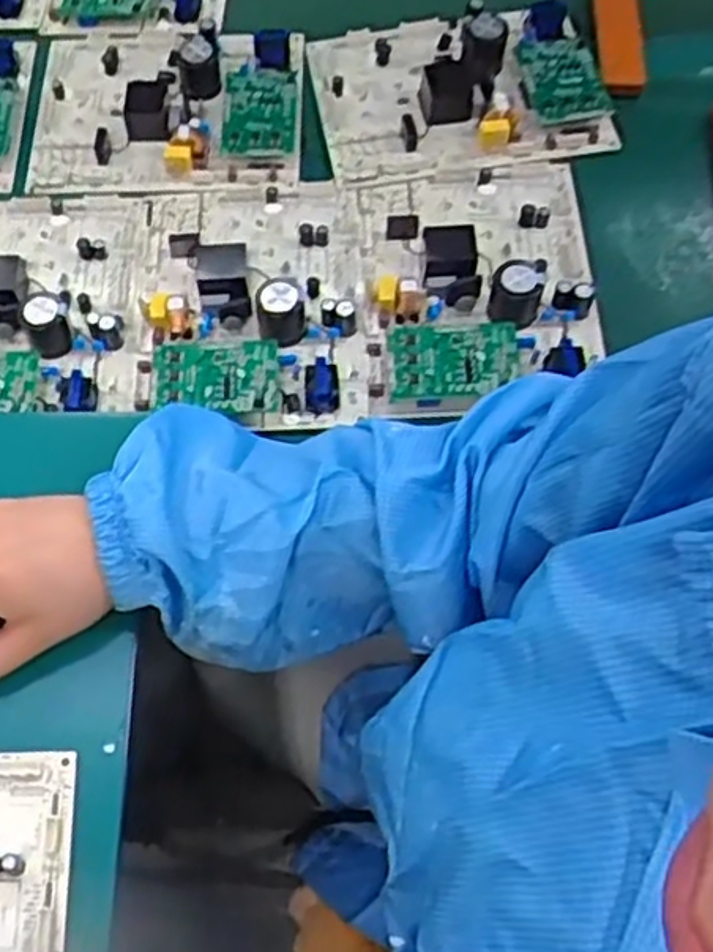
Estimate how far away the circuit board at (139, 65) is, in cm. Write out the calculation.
Edge pixels: (37, 114), (301, 109)
Actual span ≈ 18.6 cm
Apparent span = √((301 − 37)² + (114 − 109)²) = 264 px
Focal length ≈ 960 px
Distance = focal length × actual span / apparent span = 960 × 18.6 / 264 = 67.6 cm
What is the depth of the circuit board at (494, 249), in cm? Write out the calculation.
Edge pixels: (357, 279), (586, 249)
Actual span ≈ 14.1 cm
Apparent span = √((586 − 357)² + (279 − 249)²) = 231 px
Distance = focal length × actual span / apparent span = 960 × 14.1 / 231 = 58.6 cm
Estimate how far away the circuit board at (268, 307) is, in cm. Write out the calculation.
Edge pixels: (265, 193), (264, 425)
Actual span ≈ 14.5 cm
Apparent span = √((265 − 264)² + (425 − 193)²) = 232 px
Distance = focal length × actual span / apparent span = 960 × 14.5 / 232 = 60.0 cm
